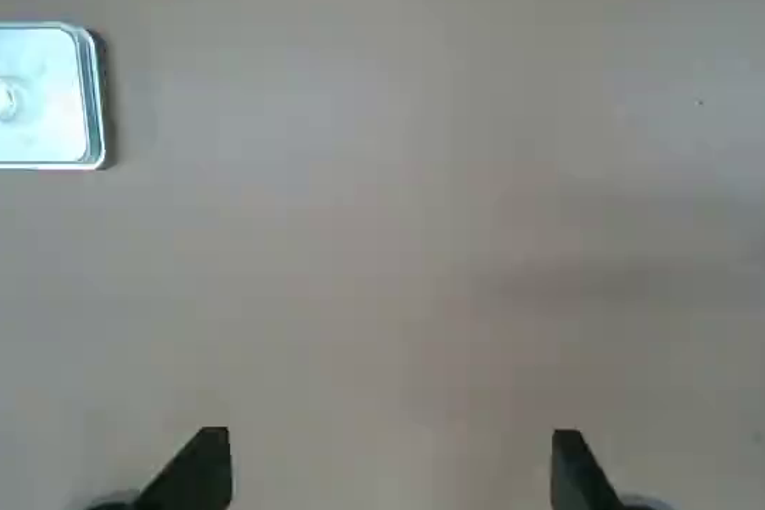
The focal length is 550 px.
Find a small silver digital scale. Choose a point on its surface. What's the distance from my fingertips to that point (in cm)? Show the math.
Where the fingertips would meet: pixel (395, 437), depth ~ 15.6 cm
Small silver digital scale: pixel (35, 95), depth ~ 60.5 cm
Ahead = object depth - fingertip depth = 60.5 - 15.6 = 44.9 cm
Right of the fingertips ~ -42.5 cm
Down from the fingertips ~ -23.4 cm
Distance = sqrt(ahead**2 + right**2 + down**2) = sqrt(44.9**2 + (-42.5)**2 + (-23.4)**2) = 66.1 cm
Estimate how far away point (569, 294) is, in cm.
63.7
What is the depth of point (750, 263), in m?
0.622
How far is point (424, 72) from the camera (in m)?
0.596
